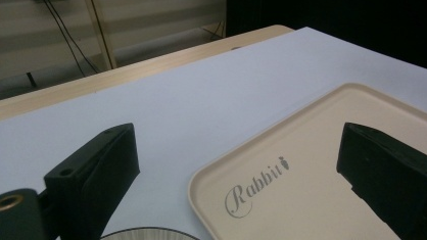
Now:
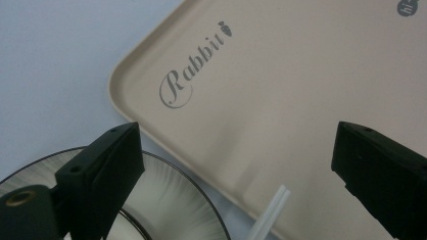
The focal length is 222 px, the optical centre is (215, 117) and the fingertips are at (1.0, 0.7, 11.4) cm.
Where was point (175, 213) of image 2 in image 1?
out of view
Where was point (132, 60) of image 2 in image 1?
[210, 169]
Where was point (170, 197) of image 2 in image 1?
out of view
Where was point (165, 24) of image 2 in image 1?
[240, 149]
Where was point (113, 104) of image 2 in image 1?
[190, 199]
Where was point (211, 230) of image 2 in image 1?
out of view
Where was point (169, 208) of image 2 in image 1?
out of view
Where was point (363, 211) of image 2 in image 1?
out of view
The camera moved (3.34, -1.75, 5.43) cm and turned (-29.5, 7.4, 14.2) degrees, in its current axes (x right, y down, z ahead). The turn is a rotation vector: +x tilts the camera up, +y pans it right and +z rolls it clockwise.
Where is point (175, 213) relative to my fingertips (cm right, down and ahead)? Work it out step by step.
Same point in image 1: out of view, so can't triangulate
Estimated depth ≈ 15.5 cm
Right of the camera = (x − centre x) × depth ÷ focal length = (175 − 215) × 15.5 ÷ 222 = -2.8 cm
Down from the camera = (y − centre y) × depth ÷ focal length = (213 − 117) × 15.5 ÷ 222 = 6.7 cm
Offset = (right, down, depth) − fingertips = (-2.8, 6.7, 15.5) − (1.0, 0.7, 11.4) = (-3.8, 6.0, 4.1) cm
If I closed now, would that point be between the fingertips? no
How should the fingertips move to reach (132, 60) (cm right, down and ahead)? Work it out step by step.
Same point in image 1: (210, 169)
Lens distortion: small
With the camera's turn undone = (210, 169) rotated by (29.5, -7.4, -14.2) degrees = (179, 56)
Disparity in x = 179 − 132 = 47 px
Pixels from centre = 179 − 215 = -36 px
Depth = (focal length × move right − pixels from centre × move ahead) ÷ disparity = (222 × 3.34 − (-36) × 5.43) ÷ 47 = (741.48 − (-195.48)) ÷ 47 = 936.96 ÷ 47 = 19.9 cm
Right of the camera = (x − centre x) × depth ÷ focal length = (132 − 215) × 19.9 ÷ 222 = -7.4 cm
Down from the camera = (y − centre y) × depth ÷ focal length = (60 − 117) × 19.9 ÷ 222 = -5.1 cm
Offset = (right, down, depth) − fingertips = (-7.4, -5.1, 19.9) − (1.0, 0.7, 11.4) = (-8.4, -5.8, 8.5) cm
If I closed now, would that point be between the fingertips? no
